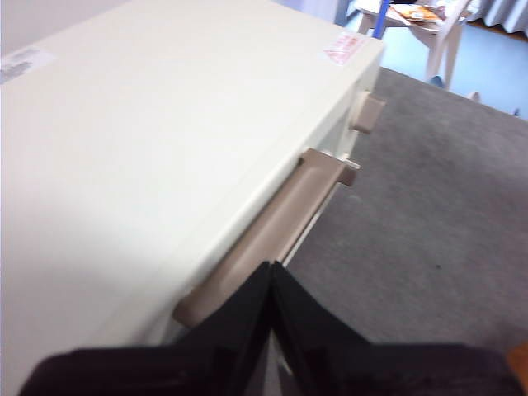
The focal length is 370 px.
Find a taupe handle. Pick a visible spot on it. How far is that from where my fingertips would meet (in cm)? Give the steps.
Where the fingertips would meet: at (273, 288), depth ≈ 12.3 cm
Taupe handle: at (275, 230), depth ≈ 19.3 cm
Ahead = object depth - fingertip depth = 19.3 - 12.3 = 7.0 cm
Right of the fingertips ≈ 0.2 cm
Down from the fingertips ≈ -1.3 cm
Total distance = sqrt(ahead^2 + right^2 + down^2) = sqrt(7.0^2 + 0.2^2 + (-1.3)^2) = 7.1 cm
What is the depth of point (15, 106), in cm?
21.5
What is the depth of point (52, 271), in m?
0.15
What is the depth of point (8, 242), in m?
0.16
